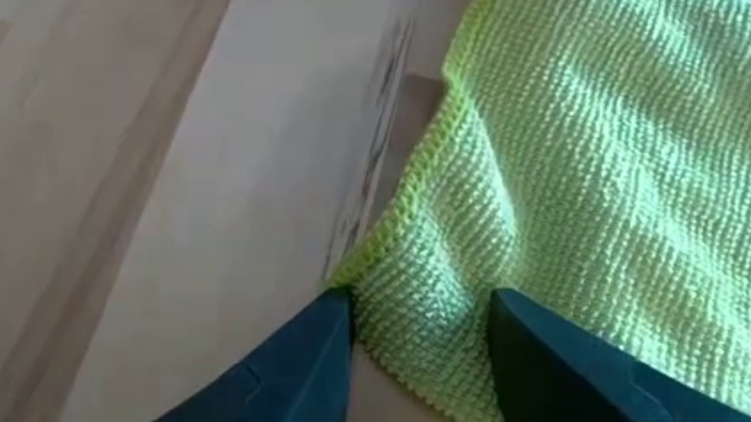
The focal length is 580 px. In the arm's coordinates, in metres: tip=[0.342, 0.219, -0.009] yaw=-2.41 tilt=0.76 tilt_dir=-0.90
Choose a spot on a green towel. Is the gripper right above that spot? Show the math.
Green towel: pixel (666, 177)
Spot straight below the gripper: (425, 313)
Error right in the picture: about 0.052 m
Error up in the picture: about 0.029 m
Picture right, in the arm's axes = (cos(yaw), sin(yaw)) = (cos(-2.41), sin(-2.41)) = (-0.744, -0.668)
Picture up, in the arm's axes = (-sin(yaw), cos(yaw)) = (0.668, -0.744)
Move = error right * picture right + error up * picture up = 0.052 * (-0.744, -0.668) + 0.029 * (0.668, -0.744) = (-0.019, -0.056) m
New position = tip + move = (0.342, 0.219) + (-0.019, -0.056) = (0.323, 0.163) m
Length of the move = sqrt((-0.019)^2 + (-0.056)^2) = 0.059 m
Lined up (within 0.02 m)? 0.059 >= 0.02, so no
